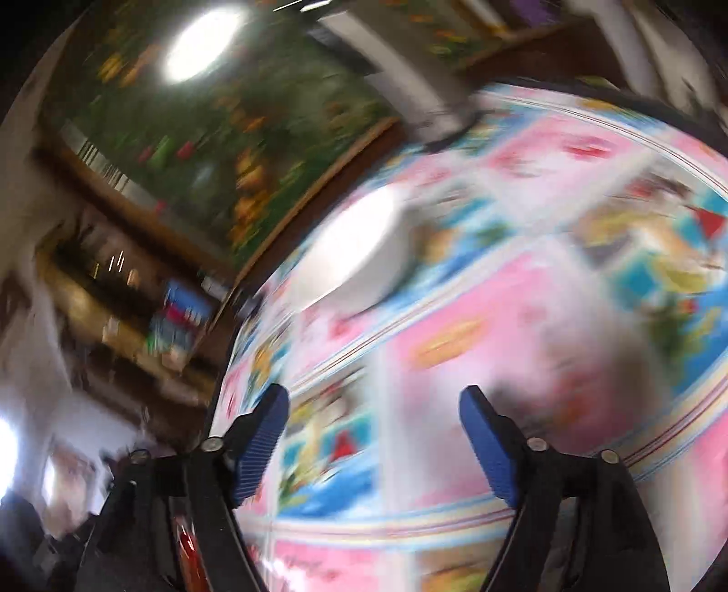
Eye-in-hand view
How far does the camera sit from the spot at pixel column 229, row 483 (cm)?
~6.2 cm
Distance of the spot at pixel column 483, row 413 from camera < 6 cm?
nope
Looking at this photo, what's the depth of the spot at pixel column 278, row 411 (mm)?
~99 mm
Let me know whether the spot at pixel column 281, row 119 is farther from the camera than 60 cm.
yep
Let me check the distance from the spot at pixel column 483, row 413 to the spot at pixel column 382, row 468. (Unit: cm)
~9.3 cm
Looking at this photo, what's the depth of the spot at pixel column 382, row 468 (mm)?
~152 mm
